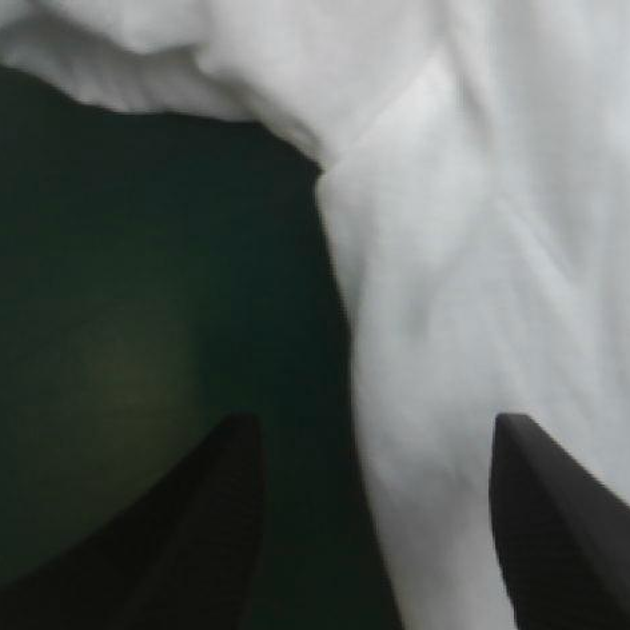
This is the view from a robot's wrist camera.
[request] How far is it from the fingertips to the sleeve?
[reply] About 7.7 centimetres
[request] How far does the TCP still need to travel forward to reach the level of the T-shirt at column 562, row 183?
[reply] About 2.9 centimetres
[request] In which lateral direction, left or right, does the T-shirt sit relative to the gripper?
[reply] Right
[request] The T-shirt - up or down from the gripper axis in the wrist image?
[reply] Up
